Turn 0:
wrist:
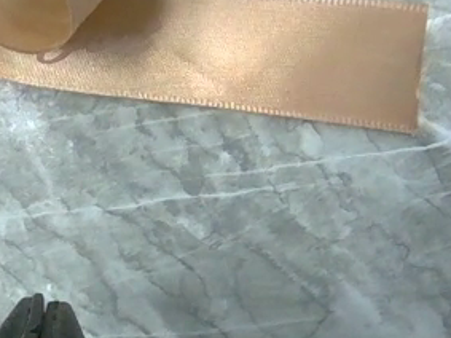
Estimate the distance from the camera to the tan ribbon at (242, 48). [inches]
6.4 inches

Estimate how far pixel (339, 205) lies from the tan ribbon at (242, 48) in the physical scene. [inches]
1.6 inches

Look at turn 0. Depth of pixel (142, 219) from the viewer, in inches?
6.8 inches

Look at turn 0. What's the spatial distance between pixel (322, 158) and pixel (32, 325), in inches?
3.1 inches

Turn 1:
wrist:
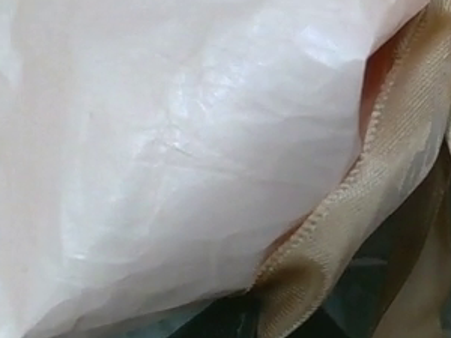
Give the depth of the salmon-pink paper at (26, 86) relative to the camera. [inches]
3.5 inches

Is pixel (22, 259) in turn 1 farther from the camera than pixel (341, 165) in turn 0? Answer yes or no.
no

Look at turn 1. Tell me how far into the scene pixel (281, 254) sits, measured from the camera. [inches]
3.4 inches

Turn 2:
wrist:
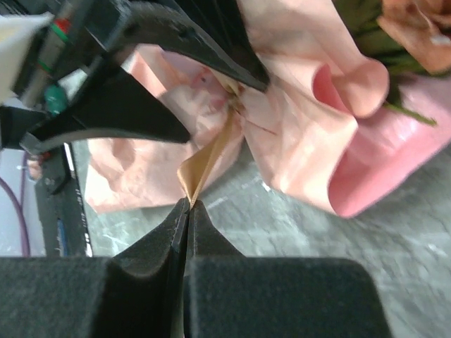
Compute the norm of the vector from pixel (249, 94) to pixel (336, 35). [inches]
2.9 inches

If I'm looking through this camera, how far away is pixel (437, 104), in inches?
6.8 inches

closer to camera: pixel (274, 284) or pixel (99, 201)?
pixel (274, 284)

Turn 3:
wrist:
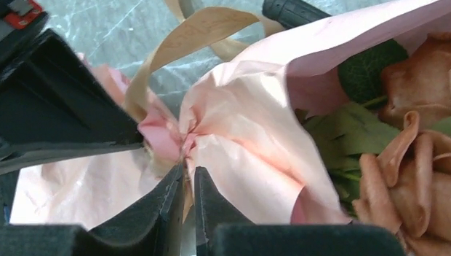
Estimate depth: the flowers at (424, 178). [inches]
5.4 inches

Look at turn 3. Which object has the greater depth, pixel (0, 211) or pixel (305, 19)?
pixel (0, 211)

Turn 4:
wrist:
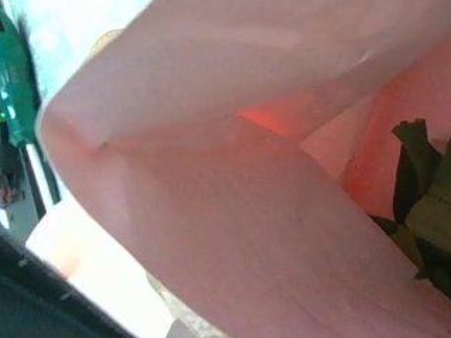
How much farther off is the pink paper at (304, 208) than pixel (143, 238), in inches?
0.8 inches

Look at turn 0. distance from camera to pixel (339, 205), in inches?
6.5 inches

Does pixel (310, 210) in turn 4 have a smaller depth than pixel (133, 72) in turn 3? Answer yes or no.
yes

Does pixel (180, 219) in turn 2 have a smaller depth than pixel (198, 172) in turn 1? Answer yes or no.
no

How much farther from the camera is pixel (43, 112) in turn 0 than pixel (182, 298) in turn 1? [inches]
3.4 inches

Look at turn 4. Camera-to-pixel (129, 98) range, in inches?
3.6 inches

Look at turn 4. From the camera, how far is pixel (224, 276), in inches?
3.6 inches

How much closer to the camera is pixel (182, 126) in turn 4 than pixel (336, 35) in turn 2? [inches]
2.0 inches

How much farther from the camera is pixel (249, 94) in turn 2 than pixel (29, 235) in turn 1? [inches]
5.0 inches

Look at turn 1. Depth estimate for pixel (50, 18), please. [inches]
3.5 inches

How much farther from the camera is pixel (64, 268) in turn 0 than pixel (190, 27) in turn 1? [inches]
3.8 inches

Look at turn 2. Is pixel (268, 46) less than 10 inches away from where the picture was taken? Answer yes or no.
yes

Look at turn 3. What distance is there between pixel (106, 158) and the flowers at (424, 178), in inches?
7.6 inches

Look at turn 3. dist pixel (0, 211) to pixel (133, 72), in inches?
10.7 inches

